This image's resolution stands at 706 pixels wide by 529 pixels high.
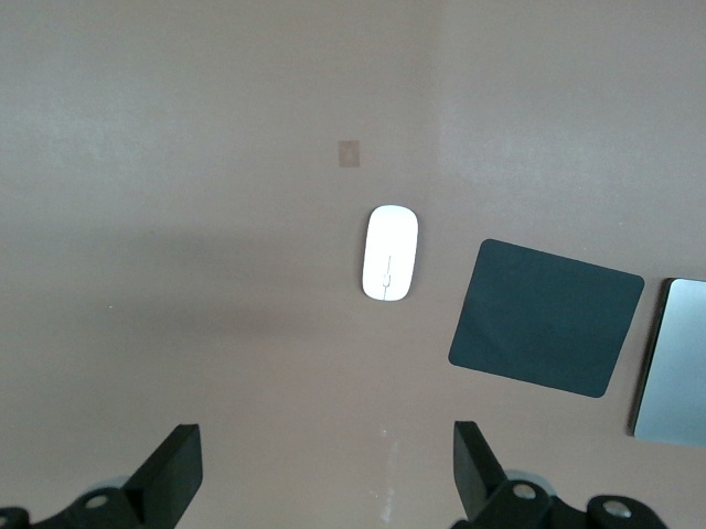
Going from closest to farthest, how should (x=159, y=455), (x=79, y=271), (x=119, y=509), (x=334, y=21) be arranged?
1. (x=119, y=509)
2. (x=159, y=455)
3. (x=334, y=21)
4. (x=79, y=271)

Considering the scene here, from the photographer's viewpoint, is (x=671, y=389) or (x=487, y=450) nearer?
(x=487, y=450)

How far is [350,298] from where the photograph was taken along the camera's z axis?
521 mm

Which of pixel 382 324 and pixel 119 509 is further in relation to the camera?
pixel 382 324

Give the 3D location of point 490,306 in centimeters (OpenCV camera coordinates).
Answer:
(16.3, 4.6, 51.9)

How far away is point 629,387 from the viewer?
53.5cm

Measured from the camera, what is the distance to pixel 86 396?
544mm

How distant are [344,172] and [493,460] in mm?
413

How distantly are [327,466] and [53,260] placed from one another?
428mm

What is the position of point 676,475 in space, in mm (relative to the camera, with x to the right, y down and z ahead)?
(418, 269, 554)

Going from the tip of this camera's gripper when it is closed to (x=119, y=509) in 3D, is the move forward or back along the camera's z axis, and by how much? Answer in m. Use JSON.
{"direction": "back", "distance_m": 0.064}

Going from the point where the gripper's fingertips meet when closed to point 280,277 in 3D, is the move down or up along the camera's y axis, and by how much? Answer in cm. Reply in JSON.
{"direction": "up", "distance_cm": 5.3}

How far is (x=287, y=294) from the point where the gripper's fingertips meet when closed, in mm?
365

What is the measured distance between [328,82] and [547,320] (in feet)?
1.26

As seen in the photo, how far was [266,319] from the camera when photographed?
52.5 centimetres

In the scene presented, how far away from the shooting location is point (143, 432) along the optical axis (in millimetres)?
552

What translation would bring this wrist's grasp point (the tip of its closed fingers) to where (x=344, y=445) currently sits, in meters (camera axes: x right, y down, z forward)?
(-0.005, 0.167, 0.389)

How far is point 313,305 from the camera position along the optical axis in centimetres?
52.3

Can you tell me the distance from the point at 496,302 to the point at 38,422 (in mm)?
607

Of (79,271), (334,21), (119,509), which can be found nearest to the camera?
(119,509)

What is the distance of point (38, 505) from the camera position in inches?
22.53

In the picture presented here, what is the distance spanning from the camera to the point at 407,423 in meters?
0.55

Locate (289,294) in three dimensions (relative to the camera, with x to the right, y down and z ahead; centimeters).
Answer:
(-8.1, 3.1, 52.0)

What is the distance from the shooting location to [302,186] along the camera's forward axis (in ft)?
1.64

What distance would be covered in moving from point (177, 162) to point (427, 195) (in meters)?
0.29

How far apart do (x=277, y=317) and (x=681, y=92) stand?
532 millimetres
